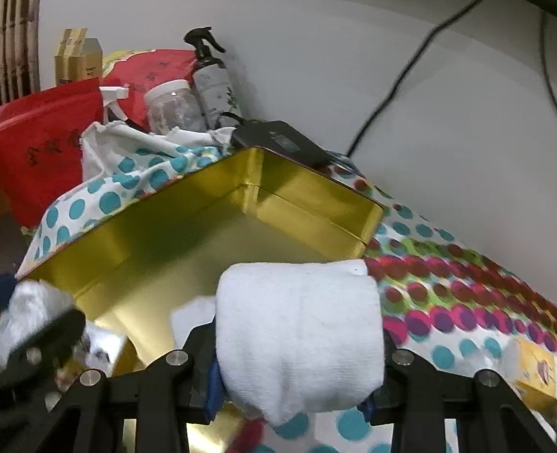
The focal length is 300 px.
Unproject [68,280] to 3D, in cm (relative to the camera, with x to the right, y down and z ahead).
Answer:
(-15.0, 3.8, 17.3)

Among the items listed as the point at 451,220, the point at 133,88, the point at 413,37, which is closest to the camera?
the point at 413,37

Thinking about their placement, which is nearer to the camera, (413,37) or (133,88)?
(413,37)

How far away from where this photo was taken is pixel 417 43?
27.9cm

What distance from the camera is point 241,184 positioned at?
32.5cm

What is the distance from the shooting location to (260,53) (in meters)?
0.419

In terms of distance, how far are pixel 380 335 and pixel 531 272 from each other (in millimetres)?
378

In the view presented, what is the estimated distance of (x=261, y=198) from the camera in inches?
12.74

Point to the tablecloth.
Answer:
(461,303)

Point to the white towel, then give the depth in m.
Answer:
(298,337), 0.077 m

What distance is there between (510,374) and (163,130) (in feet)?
1.588

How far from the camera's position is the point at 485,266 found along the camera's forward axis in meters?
0.311

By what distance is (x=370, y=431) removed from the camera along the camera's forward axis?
6.21 inches

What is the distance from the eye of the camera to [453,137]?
0.305 metres

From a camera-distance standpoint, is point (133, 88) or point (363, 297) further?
point (133, 88)

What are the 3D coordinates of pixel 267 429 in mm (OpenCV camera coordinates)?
(-8, 124, 153)

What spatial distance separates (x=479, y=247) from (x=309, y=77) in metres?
0.336

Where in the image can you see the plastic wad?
(26, 313)

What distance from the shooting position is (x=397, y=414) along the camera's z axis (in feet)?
0.207

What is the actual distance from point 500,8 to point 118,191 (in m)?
0.471
